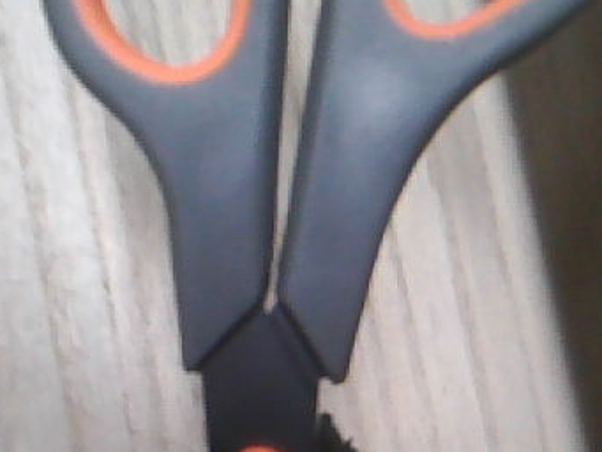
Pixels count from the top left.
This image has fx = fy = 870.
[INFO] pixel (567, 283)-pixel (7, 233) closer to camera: Pixel (7, 233)
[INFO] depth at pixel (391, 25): 10 centimetres
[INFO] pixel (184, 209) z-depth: 10 centimetres
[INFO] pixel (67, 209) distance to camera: 18 centimetres
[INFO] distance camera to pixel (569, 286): 20 centimetres
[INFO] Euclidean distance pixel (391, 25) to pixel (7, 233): 10 centimetres
